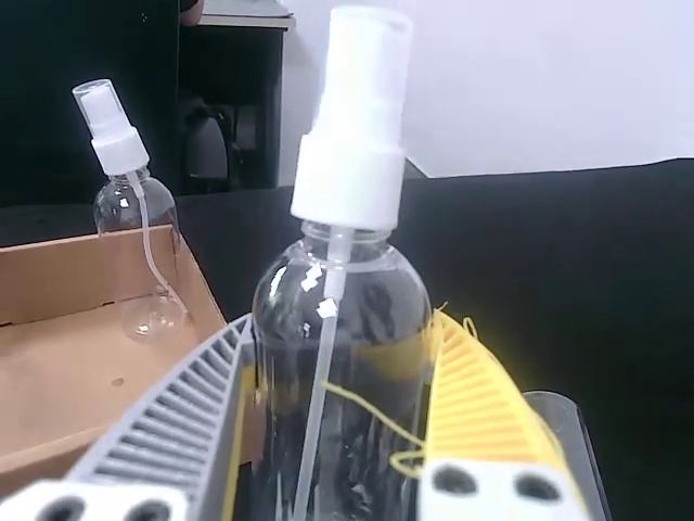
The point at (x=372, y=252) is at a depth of 4.3 inches.
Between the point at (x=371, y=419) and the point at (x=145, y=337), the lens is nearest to the point at (x=371, y=419).
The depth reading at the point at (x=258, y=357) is 4.6 inches.
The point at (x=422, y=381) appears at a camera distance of 4.5 inches.
